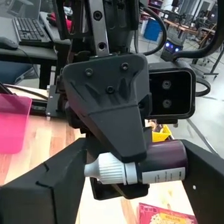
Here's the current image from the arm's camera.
How far must the arm move sideways so the gripper is aligned with the bottle at (159, 163), in cm? Round it.
right 1
